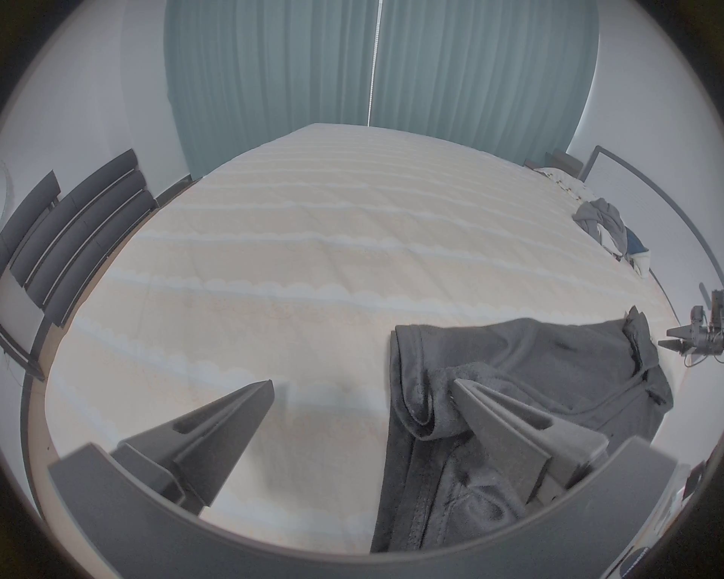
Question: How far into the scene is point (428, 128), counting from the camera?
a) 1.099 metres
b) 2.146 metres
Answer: a)

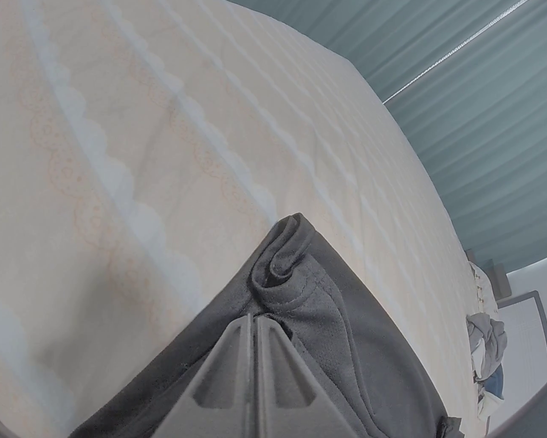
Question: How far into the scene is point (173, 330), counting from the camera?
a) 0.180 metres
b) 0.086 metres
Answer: b)

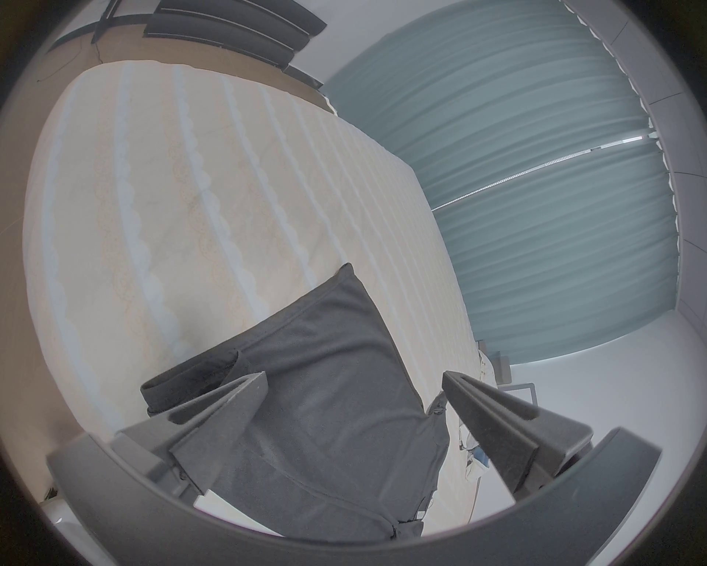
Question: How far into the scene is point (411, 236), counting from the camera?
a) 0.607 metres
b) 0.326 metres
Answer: a)

